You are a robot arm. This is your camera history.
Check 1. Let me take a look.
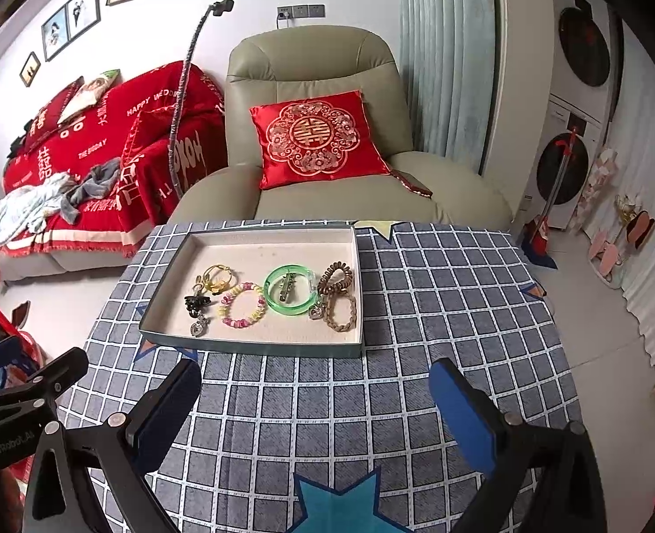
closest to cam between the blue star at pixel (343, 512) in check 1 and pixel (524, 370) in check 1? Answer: the blue star at pixel (343, 512) in check 1
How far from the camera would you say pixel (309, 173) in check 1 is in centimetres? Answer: 80.7 cm
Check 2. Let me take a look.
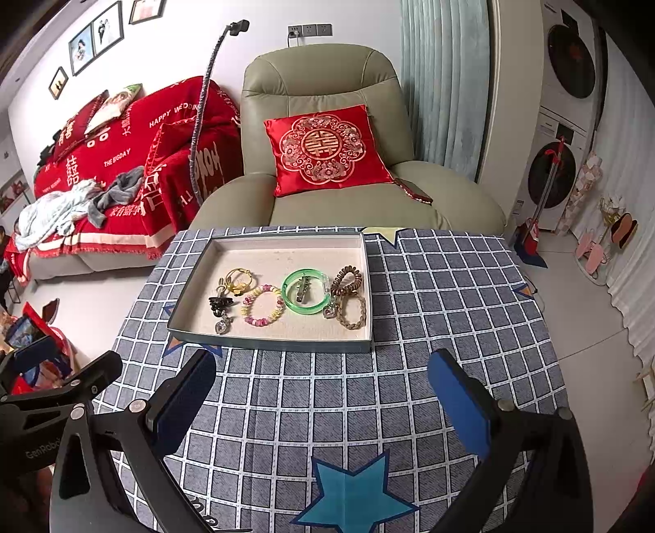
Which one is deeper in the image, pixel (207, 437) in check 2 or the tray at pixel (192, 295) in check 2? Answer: the tray at pixel (192, 295) in check 2
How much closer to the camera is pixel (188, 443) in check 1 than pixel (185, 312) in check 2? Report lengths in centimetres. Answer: 14.1 cm
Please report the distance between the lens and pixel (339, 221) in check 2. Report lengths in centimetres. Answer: 66.5 cm
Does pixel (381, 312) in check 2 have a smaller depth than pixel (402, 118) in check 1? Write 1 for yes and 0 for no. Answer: 1
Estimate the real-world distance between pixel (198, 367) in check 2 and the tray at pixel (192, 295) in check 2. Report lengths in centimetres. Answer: 34.2 cm
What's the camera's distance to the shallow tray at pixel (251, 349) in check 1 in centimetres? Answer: 29.2 cm
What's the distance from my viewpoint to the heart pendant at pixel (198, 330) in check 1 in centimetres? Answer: 32.4 cm
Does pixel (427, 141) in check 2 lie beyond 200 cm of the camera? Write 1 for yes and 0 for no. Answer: 0
